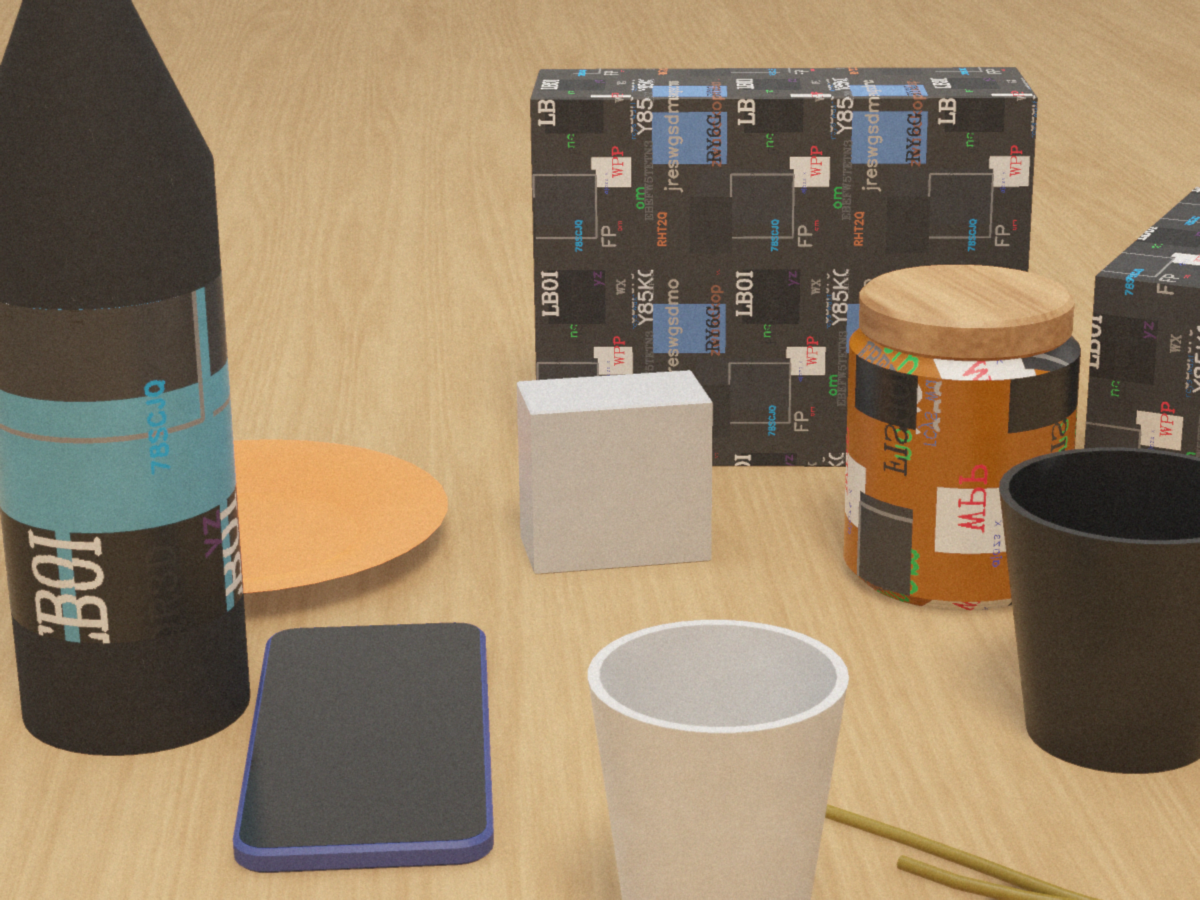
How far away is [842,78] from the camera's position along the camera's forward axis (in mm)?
978

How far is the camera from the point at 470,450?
1.022m

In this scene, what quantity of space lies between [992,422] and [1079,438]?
0.710 feet

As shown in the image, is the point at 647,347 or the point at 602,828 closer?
the point at 602,828

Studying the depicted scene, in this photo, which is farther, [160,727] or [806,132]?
[806,132]

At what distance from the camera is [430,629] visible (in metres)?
0.825

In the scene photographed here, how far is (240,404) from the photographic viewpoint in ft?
3.557

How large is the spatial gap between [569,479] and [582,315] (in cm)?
12.0

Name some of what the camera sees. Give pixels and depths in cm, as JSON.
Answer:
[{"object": "cup", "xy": [1107, 605], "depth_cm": 70.8}, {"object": "jar", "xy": [950, 424], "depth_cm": 82.6}]

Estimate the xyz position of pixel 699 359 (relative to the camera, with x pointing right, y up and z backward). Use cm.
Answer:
(4.2, 3.8, -98.3)

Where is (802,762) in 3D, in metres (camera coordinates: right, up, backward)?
(0.052, -0.080, -0.601)

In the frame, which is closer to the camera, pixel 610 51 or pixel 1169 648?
pixel 1169 648

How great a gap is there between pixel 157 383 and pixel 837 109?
13.57 inches

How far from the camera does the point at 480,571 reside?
0.895 meters

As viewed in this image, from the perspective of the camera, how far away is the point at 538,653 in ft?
2.705

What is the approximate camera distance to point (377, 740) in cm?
74.5

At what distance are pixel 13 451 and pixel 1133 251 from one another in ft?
1.455

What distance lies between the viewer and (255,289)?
126.6cm
